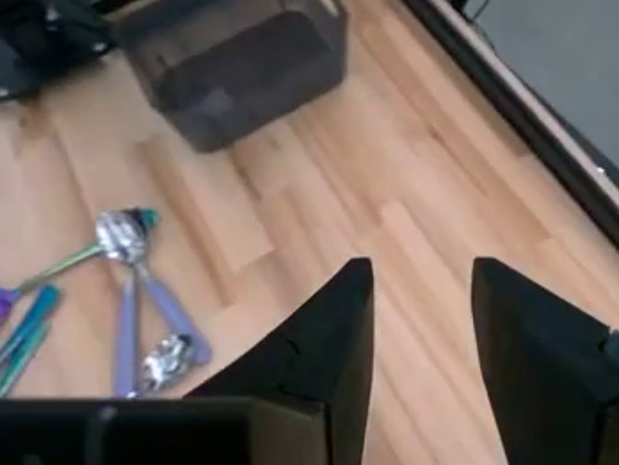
**would moving the gripper left put more distance between it and the dull lavender handle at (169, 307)?
A) No
B) Yes**
A)

**what's the camera-frame offset from the dull lavender handle at (169, 307) to the silver spoon at (180, 353) (left/right, up/down, forward/back)?
A) right by 1.6cm / up by 3.3cm / back by 2.0cm
B) right by 1.6cm / down by 3.3cm / back by 2.0cm**
B)

